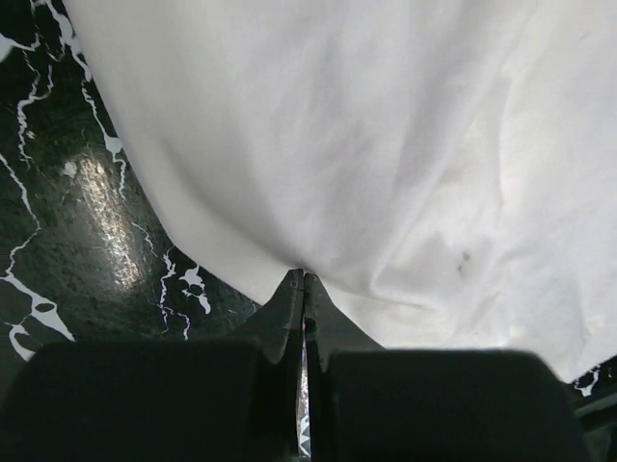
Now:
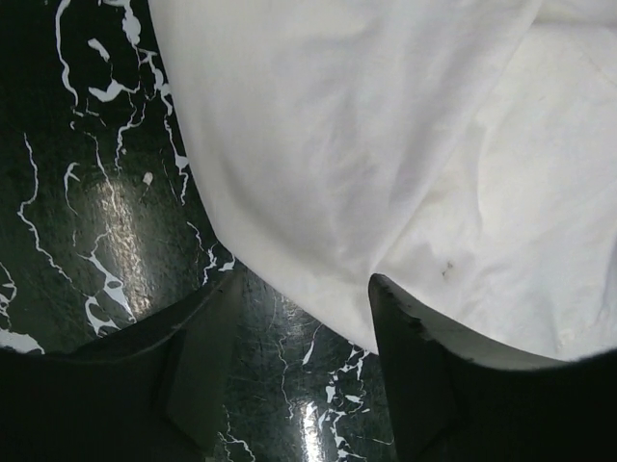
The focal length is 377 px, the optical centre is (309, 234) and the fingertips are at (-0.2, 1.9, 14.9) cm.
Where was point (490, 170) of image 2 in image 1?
[514, 134]
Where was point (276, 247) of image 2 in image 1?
[246, 250]
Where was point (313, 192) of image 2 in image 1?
[289, 181]
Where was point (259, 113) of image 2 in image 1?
[206, 71]
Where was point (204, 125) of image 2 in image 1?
[131, 93]
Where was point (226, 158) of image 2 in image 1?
[165, 138]
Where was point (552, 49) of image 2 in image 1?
out of view
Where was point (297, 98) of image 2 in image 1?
[259, 48]
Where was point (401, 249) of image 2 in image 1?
[409, 247]
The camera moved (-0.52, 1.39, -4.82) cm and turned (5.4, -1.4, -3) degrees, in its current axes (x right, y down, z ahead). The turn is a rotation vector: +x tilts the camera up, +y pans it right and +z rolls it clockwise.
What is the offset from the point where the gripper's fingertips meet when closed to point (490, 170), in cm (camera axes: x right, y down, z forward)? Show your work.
Same point in image 1: (514, 134)
Lens distortion: small
Without the rotation = (514, 134) rotated by (-5.4, 1.4, 3) degrees = (526, 181)
Disparity in x = 526 - 490 = 36 px
Pixels from centre = 526 - 309 = 217 px
Depth = (focal length × move right - pixels from centre × move ahead) / disparity = (377 × (-0.52) - 217 × (-4.82)) / 36 = (-196.04 - (-1045.94)) / 36 = 849.9 / 36 = 23.6 cm
Right of the camera = (x - centre x) × depth / focal length = (490 - 309) × 23.6 / 377 = 11.3 cm
Down from the camera = (y - centre y) × depth / focal length = (170 - 234) × 23.6 / 377 = -4.0 cm
From the fingertips = (right, down, depth) - fingertips = (11.3, -4.0, 23.6) - (-0.2, 1.9, 14.9) = (11.5, -5.9, 8.7) cm
Between the fingers? no
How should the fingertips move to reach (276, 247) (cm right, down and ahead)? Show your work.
Same point in image 1: (246, 250)
Lens distortion: small
Without the rotation = (246, 250) rotated by (-5.4, 1.4, 3) degrees = (253, 283)
Disparity in y = 283 - 247 = 36 px
Pixels from centre = 283 - 234 = 49 px
Depth = (focal length × move down - pixels from centre × move ahead) / disparity = (377 × 1.39 - 49 × (-4.82)) / 36 = (524.03 - (-236.18)) / 36 = 760.21 / 36 = 21.1 cm
Right of the camera = (x - centre x) × depth / focal length = (276 - 309) × 21.1 / 377 = -1.8 cm
Down from the camera = (y - centre y) × depth / focal length = (247 - 234) × 21.1 / 377 = 0.7 cm
From the fingertips = (right, down, depth) - fingertips = (-1.8, 0.7, 21.1) - (-0.2, 1.9, 14.9) = (-1.6, -1.2, 6.2) cm
Between the fingers? no
